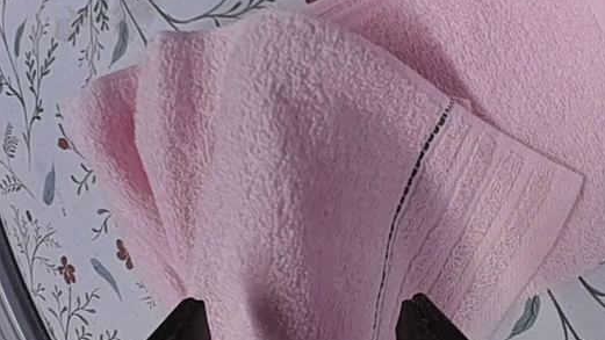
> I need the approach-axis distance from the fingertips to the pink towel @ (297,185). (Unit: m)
0.027 m
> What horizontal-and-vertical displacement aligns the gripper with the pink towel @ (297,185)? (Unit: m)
0.001 m left / 0.024 m up
